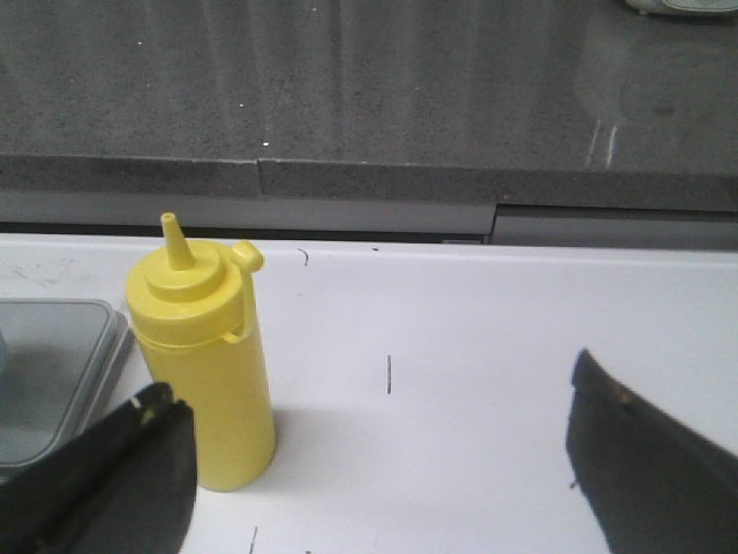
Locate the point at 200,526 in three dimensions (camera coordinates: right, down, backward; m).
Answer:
(-0.102, 0.162, -0.354)

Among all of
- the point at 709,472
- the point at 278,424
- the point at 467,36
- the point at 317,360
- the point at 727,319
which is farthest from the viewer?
the point at 467,36

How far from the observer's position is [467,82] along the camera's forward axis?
641 millimetres

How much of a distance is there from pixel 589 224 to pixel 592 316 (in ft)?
0.358

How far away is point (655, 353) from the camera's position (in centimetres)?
46.8

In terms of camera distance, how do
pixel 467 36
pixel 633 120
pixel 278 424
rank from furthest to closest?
pixel 467 36 → pixel 633 120 → pixel 278 424

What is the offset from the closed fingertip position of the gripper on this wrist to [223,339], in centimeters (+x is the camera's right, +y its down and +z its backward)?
(-7.4, 0.6, -16.6)

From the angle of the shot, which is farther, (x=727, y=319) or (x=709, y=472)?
(x=727, y=319)

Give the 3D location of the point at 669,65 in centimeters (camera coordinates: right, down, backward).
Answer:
(36.8, -24.0, -69.3)

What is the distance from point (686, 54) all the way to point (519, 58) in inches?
8.59

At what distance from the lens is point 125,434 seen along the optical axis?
0.090m

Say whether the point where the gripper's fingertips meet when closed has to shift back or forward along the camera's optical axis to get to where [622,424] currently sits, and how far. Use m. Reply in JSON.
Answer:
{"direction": "back", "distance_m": 0.024}

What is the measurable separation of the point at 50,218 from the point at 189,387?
14.55 inches

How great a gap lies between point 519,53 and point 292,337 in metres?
0.474

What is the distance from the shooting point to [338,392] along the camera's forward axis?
1.417ft

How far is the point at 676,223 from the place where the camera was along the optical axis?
0.556m

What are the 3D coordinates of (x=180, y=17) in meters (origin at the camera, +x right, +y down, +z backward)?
(-0.253, -0.335, -0.782)

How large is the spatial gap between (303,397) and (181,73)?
415 mm

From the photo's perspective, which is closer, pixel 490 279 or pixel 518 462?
pixel 518 462

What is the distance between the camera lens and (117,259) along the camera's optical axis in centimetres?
54.4

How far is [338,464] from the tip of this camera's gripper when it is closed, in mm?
291

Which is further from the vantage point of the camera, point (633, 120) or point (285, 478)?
point (633, 120)

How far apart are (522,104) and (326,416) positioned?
0.388 m

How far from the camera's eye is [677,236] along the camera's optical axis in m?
0.567

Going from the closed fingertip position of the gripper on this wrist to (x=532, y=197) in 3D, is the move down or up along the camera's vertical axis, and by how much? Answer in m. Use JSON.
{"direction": "up", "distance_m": 0.092}

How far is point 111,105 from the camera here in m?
0.579

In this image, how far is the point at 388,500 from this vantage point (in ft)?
1.212
